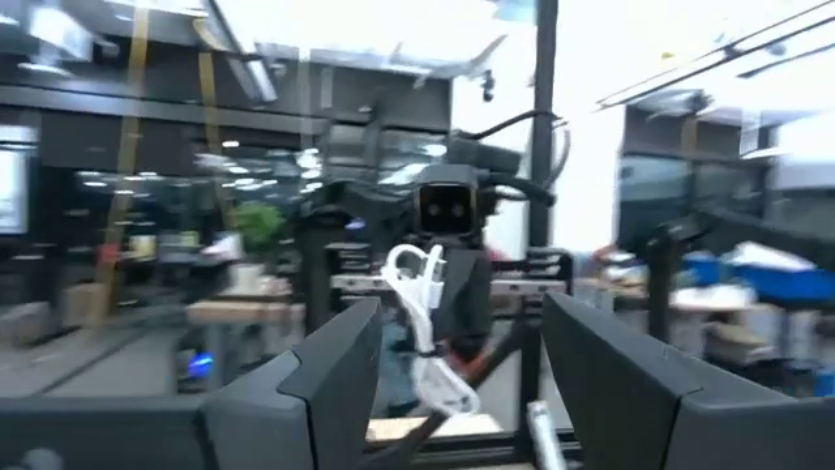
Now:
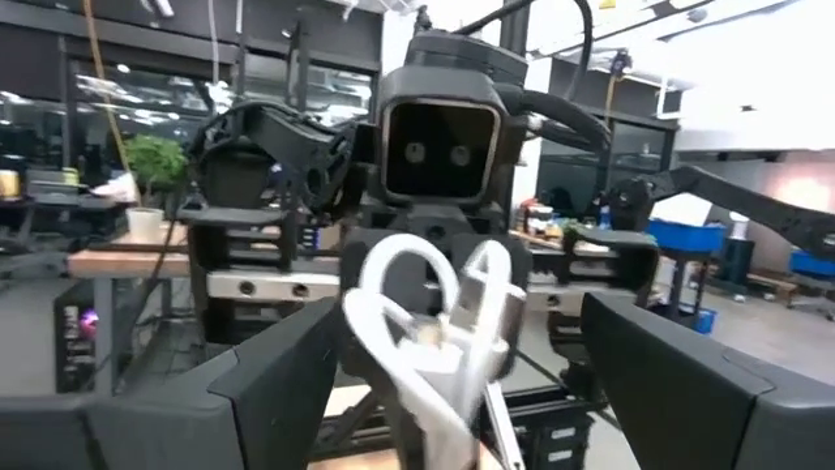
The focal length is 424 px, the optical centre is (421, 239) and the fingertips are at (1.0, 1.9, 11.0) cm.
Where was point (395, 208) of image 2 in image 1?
[426, 239]
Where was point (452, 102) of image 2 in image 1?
[448, 184]
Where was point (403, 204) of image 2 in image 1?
[429, 237]
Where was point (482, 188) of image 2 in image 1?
[472, 228]
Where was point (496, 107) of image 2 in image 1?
[471, 186]
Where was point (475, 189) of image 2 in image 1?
[468, 228]
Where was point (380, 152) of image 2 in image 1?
[417, 210]
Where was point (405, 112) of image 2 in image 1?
[425, 190]
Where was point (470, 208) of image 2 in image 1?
[464, 238]
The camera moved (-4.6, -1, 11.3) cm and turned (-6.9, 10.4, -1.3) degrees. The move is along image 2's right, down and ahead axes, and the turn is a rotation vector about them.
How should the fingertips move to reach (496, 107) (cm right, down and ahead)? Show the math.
Same point in image 1: (471, 186)
Lens distortion: small
Corrected for the turn = (471, 186) rotated by (6.9, -10.4, 1.3) degrees = (396, 134)
Parallax in x = 396 - 496 = -100 px
Pixels from centre = 396 - 421 = -25 px
Depth = (focal length * move right - pixels from centre * move ahead) / parallax = (424 * (-4.6) - (-25) * 11.3) / (-100) = (-1950.4 - (-282.5)) / (-100) = -1667.9 / (-100) = 16.7 cm
Right of the camera = (x - centre x) * depth / focal length = (496 - 421) * 16.7 / 424 = 3.0 cm
Down from the camera = (y - centre y) * depth / focal length = (107 - 239) * 16.7 / 424 = -5.2 cm
Offset = (right, down, depth) - fingertips = (3.0, -5.2, 16.7) - (1.0, 1.9, 11.0) = (2.0, -7.1, 5.7) cm
Is that point where the fingertips would close? no
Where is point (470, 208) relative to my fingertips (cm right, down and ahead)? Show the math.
Same point in image 1: (464, 238)
Lens distortion: small
Corrected for the turn = (464, 238) rotated by (6.9, -10.4, 1.3) degrees = (387, 187)
Parallax in x = 387 - 470 = -83 px
Pixels from centre = 387 - 421 = -34 px
Depth = (focal length * move right - pixels from centre * move ahead) / parallax = (424 * (-4.6) - (-34) * 11.3) / (-83) = (-1950.4 - (-384.2)) / (-83) = -1566.2 / (-83) = 18.9 cm
Right of the camera = (x - centre x) * depth / focal length = (470 - 421) * 18.9 / 424 = 2.2 cm
Down from the camera = (y - centre y) * depth / focal length = (208 - 239) * 18.9 / 424 = -1.4 cm
Offset = (right, down, depth) - fingertips = (2.2, -1.4, 18.9) - (1.0, 1.9, 11.0) = (1.2, -3.3, 7.9) cm
Is that point where the fingertips would close? no
